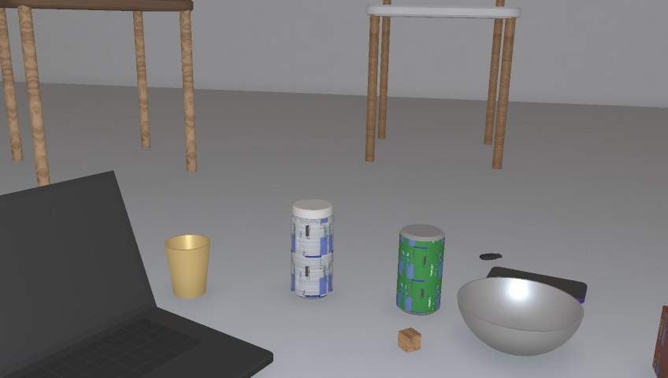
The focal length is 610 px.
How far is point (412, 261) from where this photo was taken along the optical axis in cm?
87.5

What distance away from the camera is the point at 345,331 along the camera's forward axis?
0.847m

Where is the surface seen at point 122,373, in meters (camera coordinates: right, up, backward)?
(-0.247, -0.216, -0.713)

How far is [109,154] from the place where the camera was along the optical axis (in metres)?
1.890

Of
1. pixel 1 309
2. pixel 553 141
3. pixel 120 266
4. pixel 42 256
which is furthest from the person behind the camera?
pixel 553 141

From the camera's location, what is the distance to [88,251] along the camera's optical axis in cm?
81.7

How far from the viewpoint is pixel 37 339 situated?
0.742 m

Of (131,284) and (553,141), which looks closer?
(131,284)

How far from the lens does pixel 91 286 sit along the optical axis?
0.811m

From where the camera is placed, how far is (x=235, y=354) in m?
0.760

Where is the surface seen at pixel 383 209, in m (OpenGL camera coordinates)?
(0.113, -0.046, -1.400)

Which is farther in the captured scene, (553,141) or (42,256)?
(553,141)

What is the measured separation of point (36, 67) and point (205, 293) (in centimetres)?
80.1

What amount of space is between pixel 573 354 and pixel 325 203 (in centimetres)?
40.4

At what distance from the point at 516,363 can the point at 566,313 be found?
11.3cm

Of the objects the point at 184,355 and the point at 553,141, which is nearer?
the point at 184,355

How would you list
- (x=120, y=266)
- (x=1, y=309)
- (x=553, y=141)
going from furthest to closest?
1. (x=553, y=141)
2. (x=120, y=266)
3. (x=1, y=309)

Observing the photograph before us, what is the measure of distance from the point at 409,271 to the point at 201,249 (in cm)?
31.0

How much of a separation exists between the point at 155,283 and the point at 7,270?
0.919 feet

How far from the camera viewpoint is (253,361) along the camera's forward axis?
2.449 ft

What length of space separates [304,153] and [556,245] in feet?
3.135

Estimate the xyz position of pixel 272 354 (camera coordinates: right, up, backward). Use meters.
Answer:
(-0.076, -0.208, -0.764)

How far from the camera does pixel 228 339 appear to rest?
797mm
